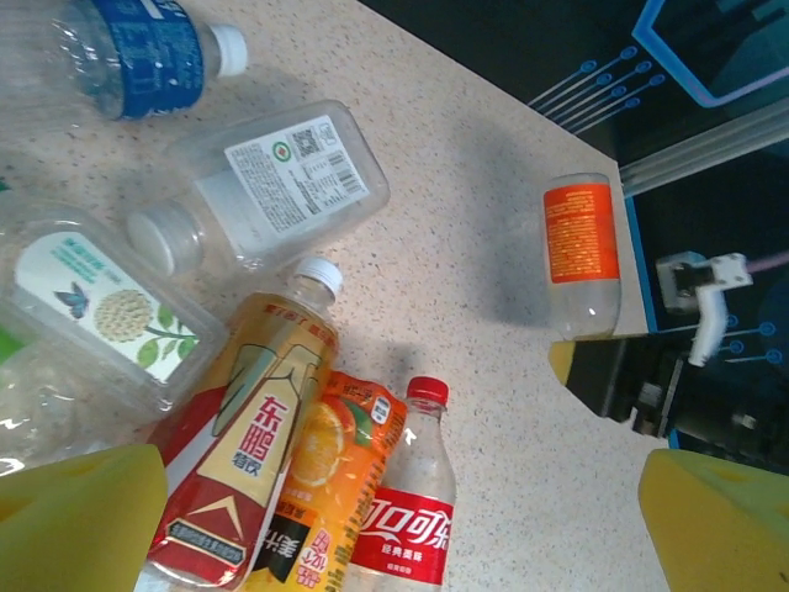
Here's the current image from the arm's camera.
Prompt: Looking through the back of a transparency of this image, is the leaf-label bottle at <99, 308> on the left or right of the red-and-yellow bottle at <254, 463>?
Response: right

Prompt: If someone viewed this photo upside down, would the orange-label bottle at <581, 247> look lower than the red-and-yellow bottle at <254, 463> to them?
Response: yes

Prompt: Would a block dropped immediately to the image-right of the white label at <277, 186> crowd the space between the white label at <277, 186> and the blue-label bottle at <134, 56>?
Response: no

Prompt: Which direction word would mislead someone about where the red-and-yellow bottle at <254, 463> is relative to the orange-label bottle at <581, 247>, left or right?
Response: right

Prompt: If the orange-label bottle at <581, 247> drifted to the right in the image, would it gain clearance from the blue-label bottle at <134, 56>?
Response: yes

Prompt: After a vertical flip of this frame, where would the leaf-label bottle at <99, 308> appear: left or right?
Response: left

